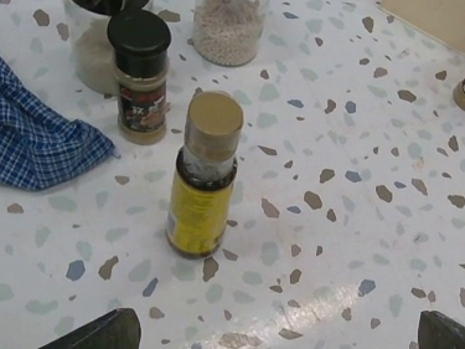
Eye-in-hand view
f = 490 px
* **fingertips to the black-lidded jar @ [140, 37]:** 25.1 centimeters
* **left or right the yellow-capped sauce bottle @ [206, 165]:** Left
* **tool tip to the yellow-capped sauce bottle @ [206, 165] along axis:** 12.9 centimeters
